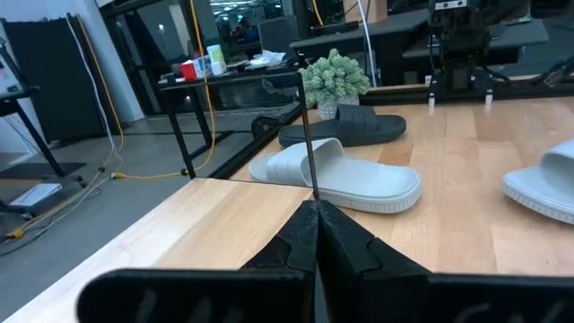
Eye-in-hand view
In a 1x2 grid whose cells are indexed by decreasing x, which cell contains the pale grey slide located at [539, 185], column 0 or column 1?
column 0

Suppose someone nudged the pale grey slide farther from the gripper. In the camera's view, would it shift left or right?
right

